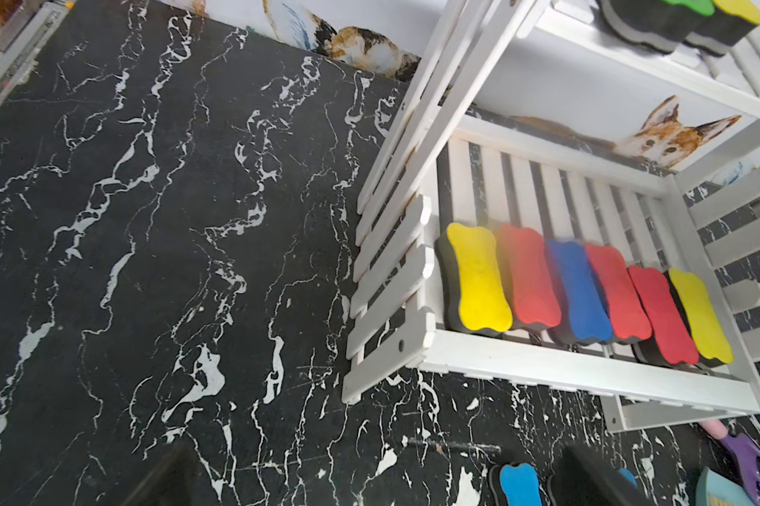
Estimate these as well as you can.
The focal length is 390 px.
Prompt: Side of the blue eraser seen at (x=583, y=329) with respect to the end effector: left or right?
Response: right

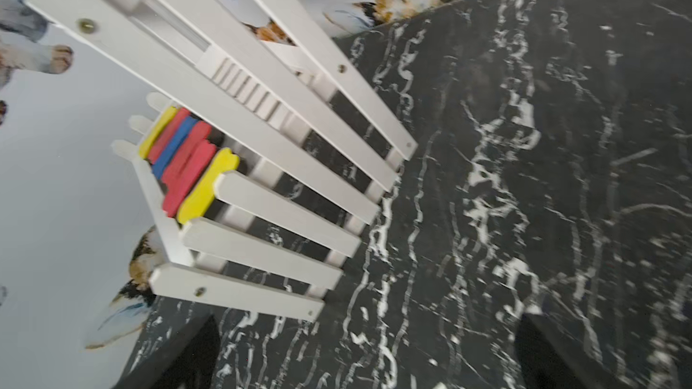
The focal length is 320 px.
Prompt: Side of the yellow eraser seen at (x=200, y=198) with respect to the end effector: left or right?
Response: left

